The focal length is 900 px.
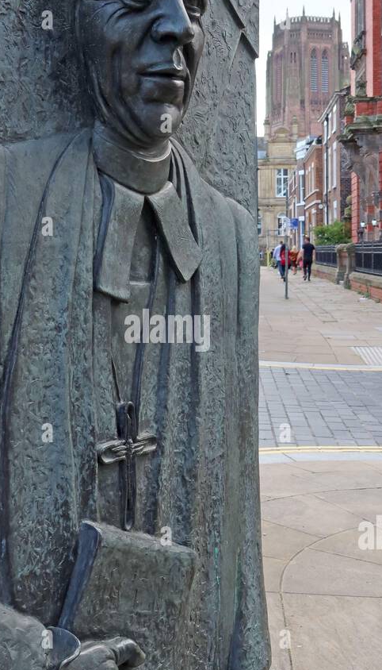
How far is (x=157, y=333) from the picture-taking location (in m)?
1.70

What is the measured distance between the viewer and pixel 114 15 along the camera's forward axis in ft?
4.94

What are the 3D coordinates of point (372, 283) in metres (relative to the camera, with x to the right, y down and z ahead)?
(4.99, -1.40, 25.14)

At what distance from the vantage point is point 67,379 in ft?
5.00

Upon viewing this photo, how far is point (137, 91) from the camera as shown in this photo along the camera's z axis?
1533 millimetres

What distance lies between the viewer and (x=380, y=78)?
3867 centimetres

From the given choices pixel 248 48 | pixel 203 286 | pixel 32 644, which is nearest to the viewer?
pixel 32 644

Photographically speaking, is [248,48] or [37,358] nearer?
[37,358]

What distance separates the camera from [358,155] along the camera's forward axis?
109ft

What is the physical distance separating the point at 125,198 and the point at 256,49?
0.70 m

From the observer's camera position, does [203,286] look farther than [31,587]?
Yes

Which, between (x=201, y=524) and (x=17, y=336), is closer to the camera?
(x=17, y=336)

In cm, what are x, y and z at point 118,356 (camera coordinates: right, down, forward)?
(-13, 4, 165)

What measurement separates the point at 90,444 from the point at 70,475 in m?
0.07

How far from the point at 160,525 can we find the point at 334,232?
152 feet

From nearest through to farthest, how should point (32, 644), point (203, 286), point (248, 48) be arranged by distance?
1. point (32, 644)
2. point (203, 286)
3. point (248, 48)

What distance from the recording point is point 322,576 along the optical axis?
464cm

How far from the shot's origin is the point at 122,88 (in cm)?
153

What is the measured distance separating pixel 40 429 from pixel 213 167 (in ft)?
2.58

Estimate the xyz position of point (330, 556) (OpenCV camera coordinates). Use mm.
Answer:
(762, 1215, 4938)

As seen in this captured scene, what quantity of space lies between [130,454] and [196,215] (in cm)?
49

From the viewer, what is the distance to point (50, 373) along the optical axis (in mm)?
1505

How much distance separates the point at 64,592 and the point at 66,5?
1.00m
